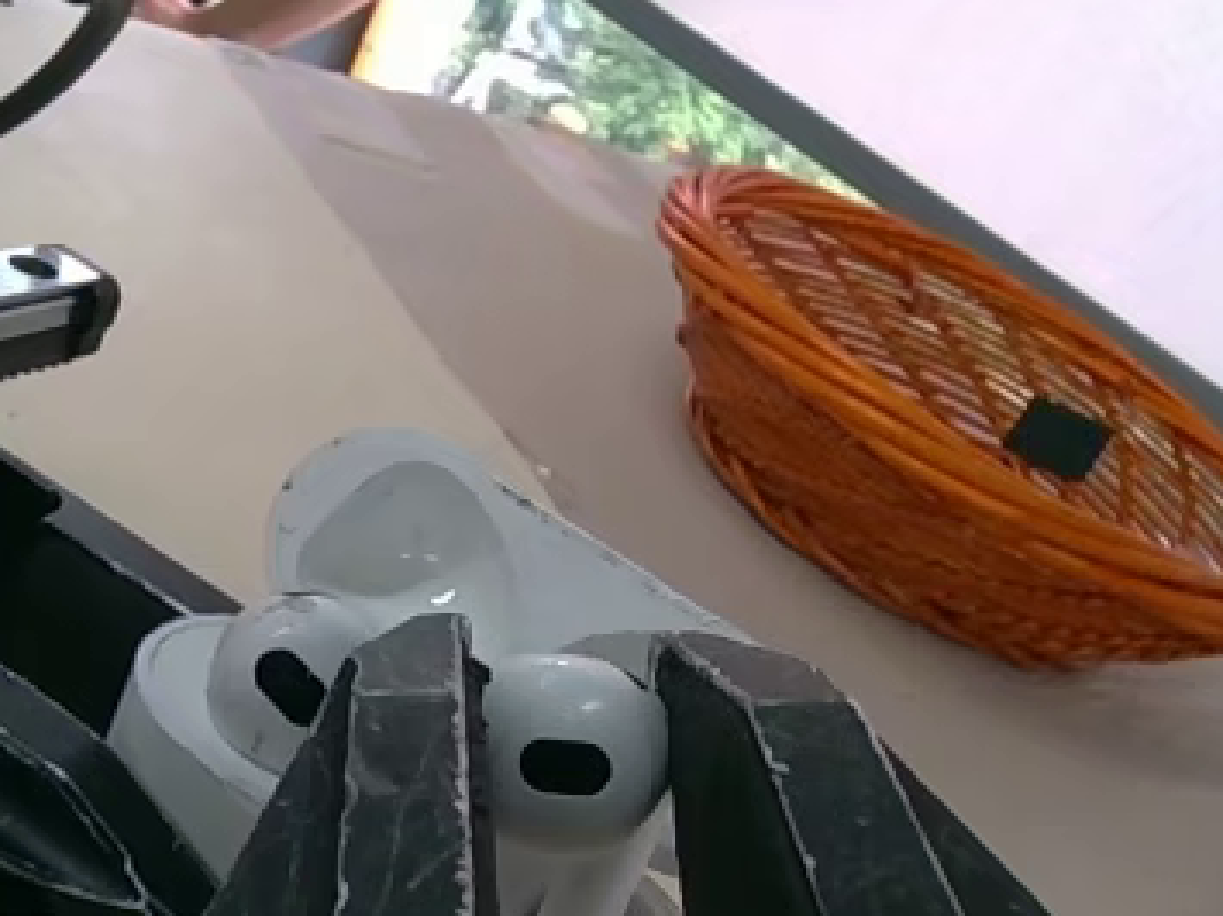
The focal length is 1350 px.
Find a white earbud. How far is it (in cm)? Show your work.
Location: (280, 659)
Opposite edges: (228, 741), (323, 597)
Apparent size = sqrt((323 - 228)**2 + (741 - 597)**2) = 173 px
Actual size ~ 1.3 cm
Distance from the camera = focal length * actual size / apparent size = 1350 * 1.3 / 173 = 10.1 cm
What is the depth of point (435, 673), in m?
0.088
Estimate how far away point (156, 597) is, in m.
0.124
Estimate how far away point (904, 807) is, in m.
0.073
